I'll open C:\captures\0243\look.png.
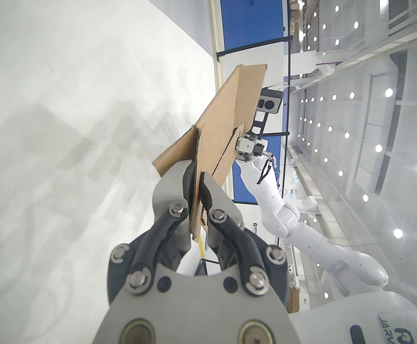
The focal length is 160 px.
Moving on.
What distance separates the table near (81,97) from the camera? Somewhere near 0.16 metres.
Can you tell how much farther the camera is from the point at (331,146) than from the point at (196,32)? 3.10 metres, approximately.
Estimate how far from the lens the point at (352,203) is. That's 4.12 metres.
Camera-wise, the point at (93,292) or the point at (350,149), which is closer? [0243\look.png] The point at (93,292) is closer to the camera.
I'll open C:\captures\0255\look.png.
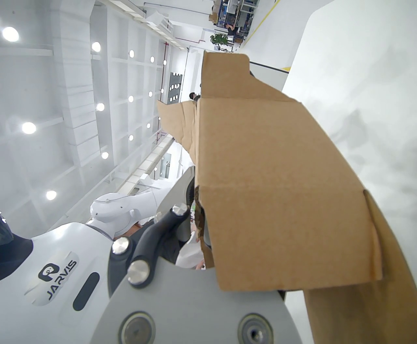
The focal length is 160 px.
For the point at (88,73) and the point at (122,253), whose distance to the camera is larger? That would be the point at (88,73).
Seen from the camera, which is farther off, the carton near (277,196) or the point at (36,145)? My answer is the point at (36,145).
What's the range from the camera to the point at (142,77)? 5.57 metres or so.
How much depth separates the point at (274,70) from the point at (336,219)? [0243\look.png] Roughly 2.08 metres farther from the camera.
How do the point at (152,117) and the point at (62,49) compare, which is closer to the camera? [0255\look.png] Going with the point at (62,49).
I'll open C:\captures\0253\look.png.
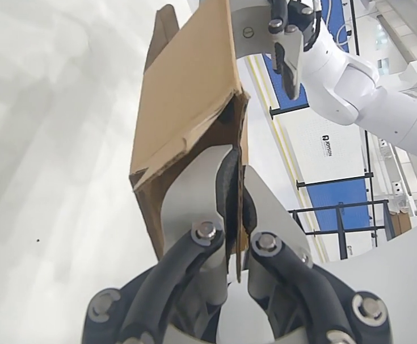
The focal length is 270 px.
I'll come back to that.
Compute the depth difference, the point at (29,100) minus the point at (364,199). Close to -3.30 metres.
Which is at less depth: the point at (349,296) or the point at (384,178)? the point at (349,296)
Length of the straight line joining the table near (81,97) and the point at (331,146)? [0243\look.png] Around 6.66 metres.
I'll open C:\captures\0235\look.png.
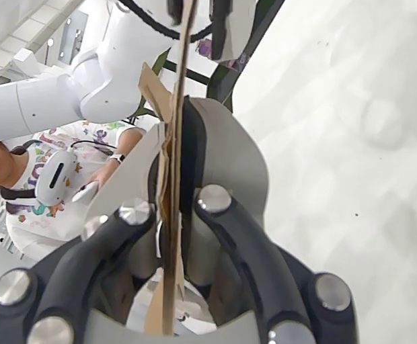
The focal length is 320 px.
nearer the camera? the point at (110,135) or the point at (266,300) The point at (266,300) is nearer.
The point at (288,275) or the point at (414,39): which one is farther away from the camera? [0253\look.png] Farther: the point at (414,39)
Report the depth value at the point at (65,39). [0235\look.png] 5.52 metres from the camera.
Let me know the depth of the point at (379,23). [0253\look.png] I'd estimate 5.25 metres.
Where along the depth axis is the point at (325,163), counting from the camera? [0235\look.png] I'd say 0.34 metres.
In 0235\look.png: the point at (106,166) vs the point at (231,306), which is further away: It would be the point at (106,166).
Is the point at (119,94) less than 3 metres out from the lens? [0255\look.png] Nope
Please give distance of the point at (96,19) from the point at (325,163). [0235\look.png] That's roughly 6.45 metres.
